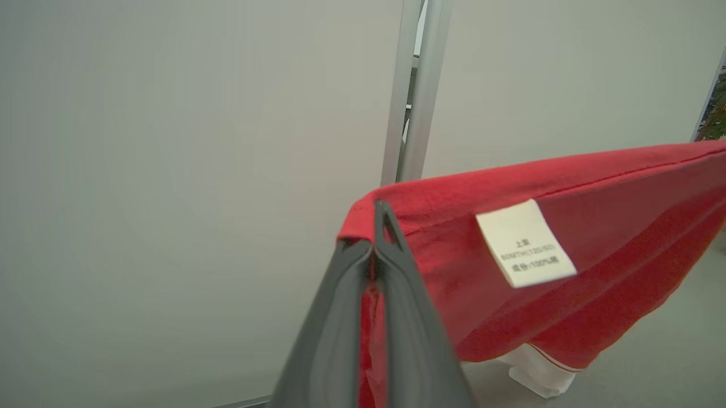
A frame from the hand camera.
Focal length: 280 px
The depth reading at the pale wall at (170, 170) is 37.2 cm.
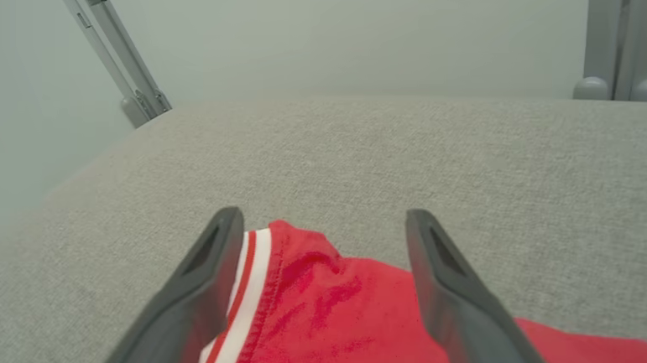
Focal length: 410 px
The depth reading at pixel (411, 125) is 36.3 cm.
